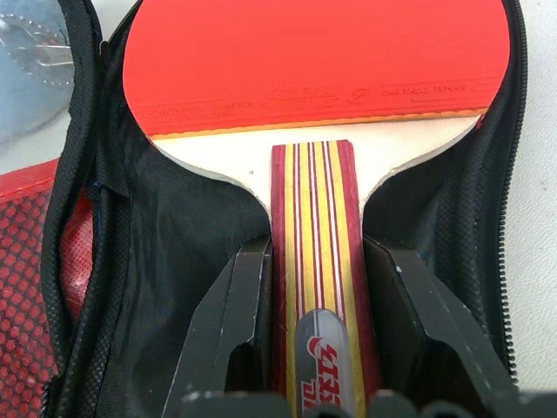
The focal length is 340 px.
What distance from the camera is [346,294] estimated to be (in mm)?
83

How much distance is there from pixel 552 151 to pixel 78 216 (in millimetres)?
175

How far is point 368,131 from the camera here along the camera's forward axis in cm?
10.6

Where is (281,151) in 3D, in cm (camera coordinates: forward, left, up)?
(10.6, -0.2, 1.8)

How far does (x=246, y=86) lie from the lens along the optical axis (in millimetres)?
118

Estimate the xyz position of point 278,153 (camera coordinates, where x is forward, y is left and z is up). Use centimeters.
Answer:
(10.6, -0.1, 1.7)

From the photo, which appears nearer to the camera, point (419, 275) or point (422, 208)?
point (419, 275)

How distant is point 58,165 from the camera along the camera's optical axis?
0.431 ft

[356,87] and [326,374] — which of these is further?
[356,87]

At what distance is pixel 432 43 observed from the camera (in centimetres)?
11.3

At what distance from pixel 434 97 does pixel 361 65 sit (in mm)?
26

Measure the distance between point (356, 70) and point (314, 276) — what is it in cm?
7.1

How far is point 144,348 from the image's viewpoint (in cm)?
11.4

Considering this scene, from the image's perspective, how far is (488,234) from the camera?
0.347ft

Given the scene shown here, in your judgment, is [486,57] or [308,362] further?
[486,57]

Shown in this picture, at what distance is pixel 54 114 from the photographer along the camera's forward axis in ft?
0.60

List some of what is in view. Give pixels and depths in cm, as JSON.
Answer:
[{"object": "table tennis paddle", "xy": [312, 61], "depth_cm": 11.8}, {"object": "case", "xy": [183, 252], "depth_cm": 12.0}]

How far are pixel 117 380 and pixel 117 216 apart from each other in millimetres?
58
